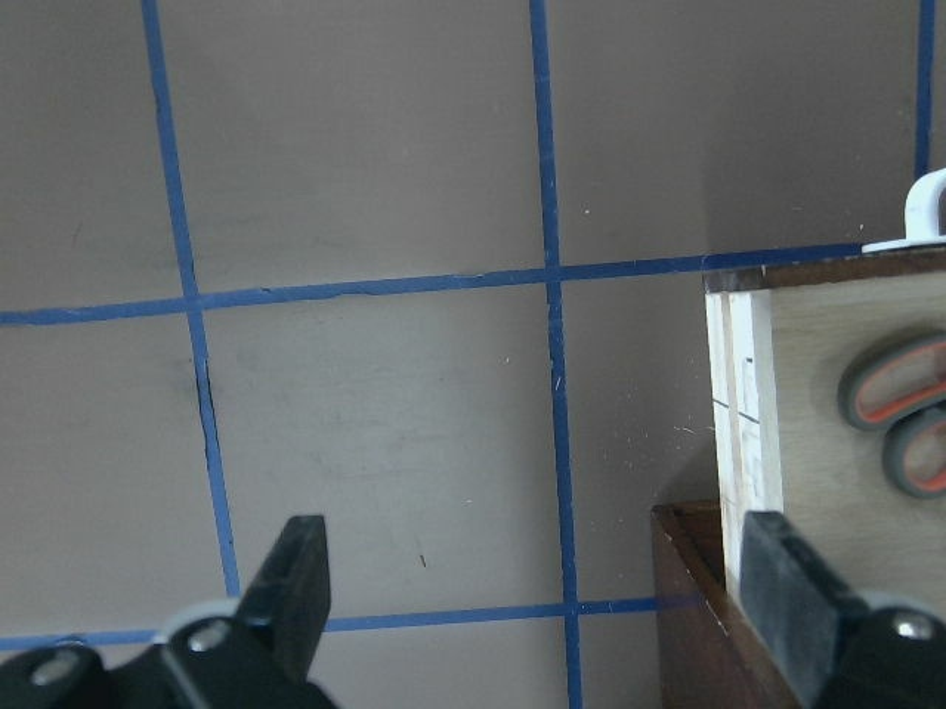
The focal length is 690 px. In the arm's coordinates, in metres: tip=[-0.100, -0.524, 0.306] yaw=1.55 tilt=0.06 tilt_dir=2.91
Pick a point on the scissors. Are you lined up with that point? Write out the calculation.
Scissors: at (892, 390)
Where the gripper would land: (507, 342)
Error right in the image ≈ 0.186 m
Error up in the image ≈ -0.010 m
Image right, in the arm's axes = (cos(yaw), sin(yaw)) = (cos(1.55), sin(1.55)) = (0.021, 1.000)
Image up, in the arm's axes = (-sin(yaw), cos(yaw)) = (-1.000, 0.021)
Move = error right × image right + error up × image up = 0.186 × (0.021, 1.000) + (-0.010) × (-1.000, 0.021) = (0.014, 0.186) m
Target = tip + move = (-0.100, -0.524) + (0.014, 0.186) = (-0.086, -0.338) m
Length of the move = √(0.014² + 0.186²) = 0.187 m
Lined up (within 0.02 m)? 0.187 ≥ 0.02, so no
